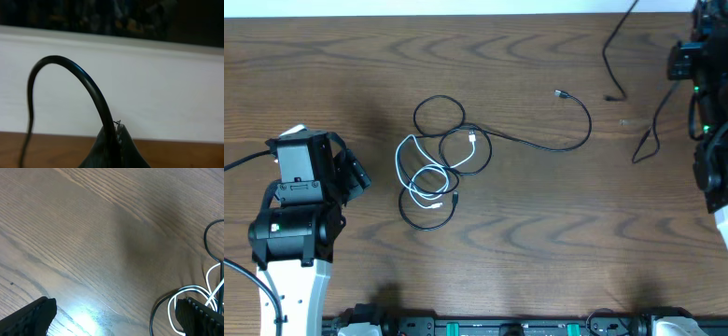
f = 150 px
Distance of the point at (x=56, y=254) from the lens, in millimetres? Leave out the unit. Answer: 325
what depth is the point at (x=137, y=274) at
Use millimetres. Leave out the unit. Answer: 311
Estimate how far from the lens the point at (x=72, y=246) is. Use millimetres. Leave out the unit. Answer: 327
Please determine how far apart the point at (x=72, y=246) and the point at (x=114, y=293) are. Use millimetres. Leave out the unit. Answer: 131
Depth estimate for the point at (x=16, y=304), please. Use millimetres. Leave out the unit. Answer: 306
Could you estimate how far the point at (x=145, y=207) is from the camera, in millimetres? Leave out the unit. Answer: 342
